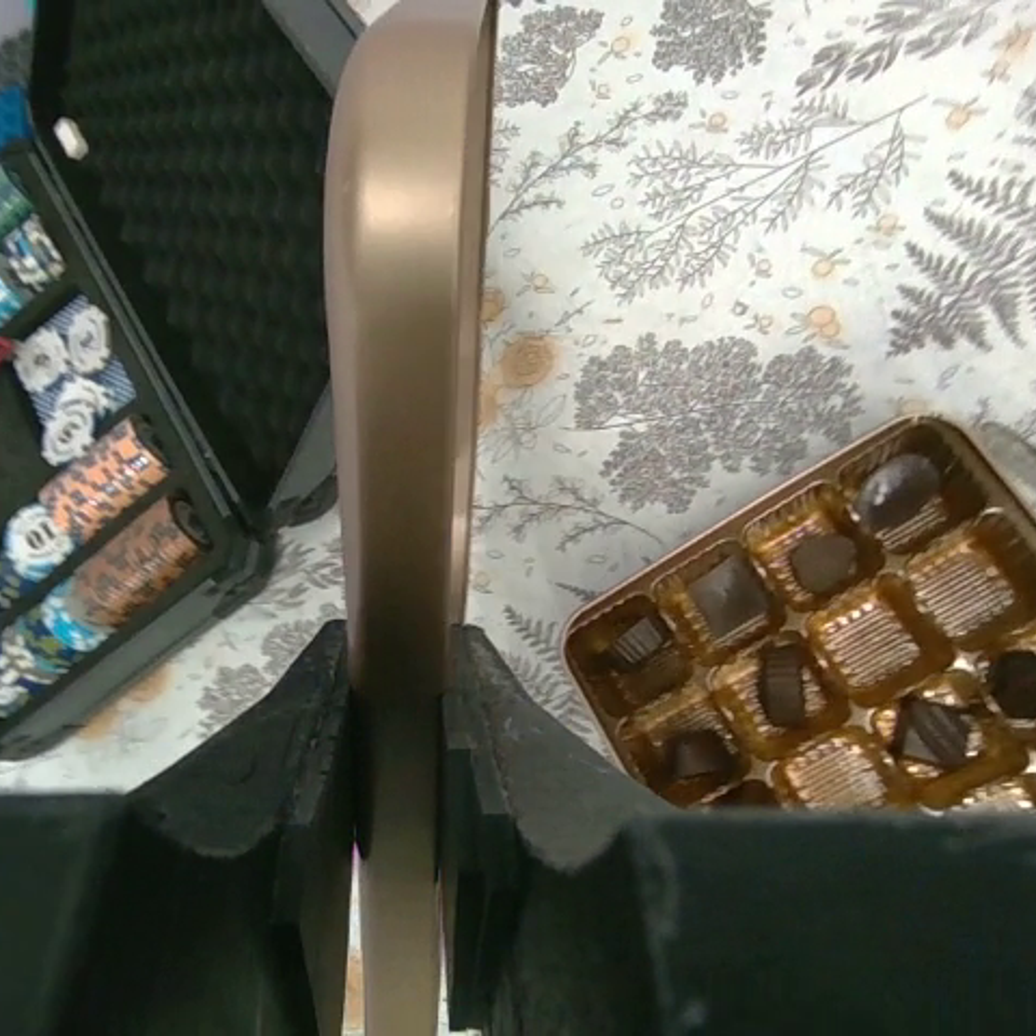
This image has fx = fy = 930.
A person stands in front of the camera, facing it. Which of their hands, right or left, is farther from the golden-brown gridded tin at (998, 754)? Answer in JSON.
=> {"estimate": "right"}
Moving the lid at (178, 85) away from the photo's centre by pushing: which side is the pusher on, right or left? Answer in JSON.
=> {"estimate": "right"}
